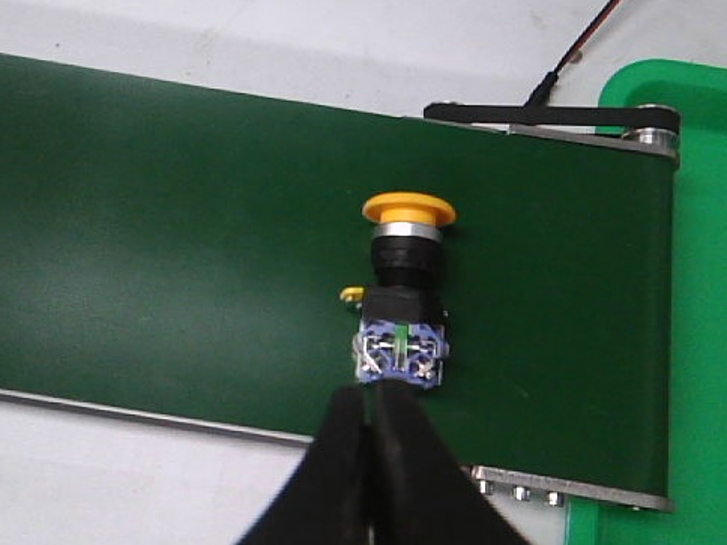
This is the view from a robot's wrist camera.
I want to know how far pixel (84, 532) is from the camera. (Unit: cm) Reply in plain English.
The range from the camera to pixel (84, 532) is 35.3 cm.

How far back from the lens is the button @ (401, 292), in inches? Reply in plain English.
From the lens, the button @ (401, 292) is about 11.6 in away.

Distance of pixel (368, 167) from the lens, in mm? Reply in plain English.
Pixel (368, 167) lies at roughly 327 mm from the camera.

